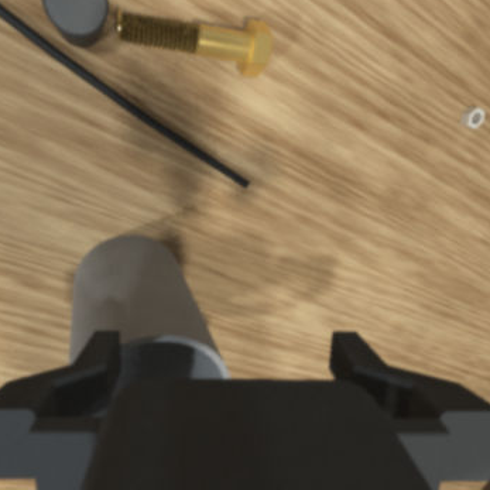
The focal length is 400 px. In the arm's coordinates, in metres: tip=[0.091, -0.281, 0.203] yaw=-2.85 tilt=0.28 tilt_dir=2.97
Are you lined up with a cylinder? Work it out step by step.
Cylinder: pixel (76, 10)
Spot straight below the gripper: (167, 232)
Offset right in the picture ≈ -0.043 m
Offset up in the picture ≈ 0.121 m
Picture right, in the arm's axes = (cos(yaw), sin(yaw)) = (cos(-2.85), sin(-2.85)) = (-0.958, -0.287)
Picture up, in the arm's axes = (-sin(yaw), cos(yaw)) = (0.287, -0.958)
Move = offset right * picture right + offset up * picture up = -0.043 * (-0.958, -0.287) + 0.121 * (0.287, -0.958) = (0.076, -0.104) m
Target = tip + move = (0.091, -0.281) + (0.076, -0.104) = (0.167, -0.385) m
Distance to move = sqrt(0.076^2 + (-0.104)^2) = 0.129 m
Lined up (within 0.02 m)? 0.129 >= 0.02, so no
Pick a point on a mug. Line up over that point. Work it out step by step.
Mug: pixel (143, 311)
Spot straight below the gripper: (167, 232)
Offset right in the picture ≈ -0.028 m
Offset up in the picture ≈ 0.001 m
Picture right, in the arm's axes = (cos(yaw), sin(yaw)) = (cos(-2.85), sin(-2.85)) = (-0.958, -0.287)
Picture up, in the arm's axes = (-sin(yaw), cos(yaw)) = (0.287, -0.958)
Move = offset right * picture right + offset up * picture up = -0.028 * (-0.958, -0.287) + 0.001 * (0.287, -0.958) = (0.027, 0.007) m
Target = tip + move = (0.091, -0.281) + (0.027, 0.007) = (0.118, -0.274) m
Distance to move = sqrt(0.027^2 + 0.007^2) = 0.028 m
Lined up before moving (within 0.02 m)? 0.028 >= 0.02, so no
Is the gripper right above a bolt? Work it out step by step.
Bolt: pixel (201, 40)
Spot straight below the gripper: (167, 232)
Offset right in the picture ≈ 0.018 m
Offset up in the picture ≈ 0.116 m
Picture right, in the arm's axes = (cos(yaw), sin(yaw)) = (cos(-2.85), sin(-2.85)) = (-0.958, -0.287)
Picture up, in the arm's axes = (-sin(yaw), cos(yaw)) = (0.287, -0.958)
Move = offset right * picture right + offset up * picture up = 0.018 * (-0.958, -0.287) + 0.116 * (0.287, -0.958) = (0.016, -0.116) m
Target = tip + move = (0.091, -0.281) + (0.016, -0.116) = (0.107, -0.397) m
Distance to move = sqrt(0.016^2 + (-0.116)^2) = 0.117 m
Lined up (within 0.02 m)? 0.117 >= 0.02, so no
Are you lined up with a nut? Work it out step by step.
Nut: pixel (476, 117)
Spot straight below the gripper: (167, 232)
Offset right in the picture ≈ 0.230 m
Offset up in the picture ≈ 0.069 m
Picture right, in the arm's axes = (cos(yaw), sin(yaw)) = (cos(-2.85), sin(-2.85)) = (-0.958, -0.287)
Picture up, in the arm's axes = (-sin(yaw), cos(yaw)) = (0.287, -0.958)
Move = offset right * picture right + offset up * picture up = 0.230 * (-0.958, -0.287) + 0.069 * (0.287, -0.958) = (-0.201, -0.132) m
Target = tip + move = (0.091, -0.281) + (-0.201, -0.132) = (-0.110, -0.413) m
Distance to move = sqrt((-0.201)^2 + (-0.132)^2) = 0.240 m
Lined up (within 0.02 m)? 0.240 >= 0.02, so no
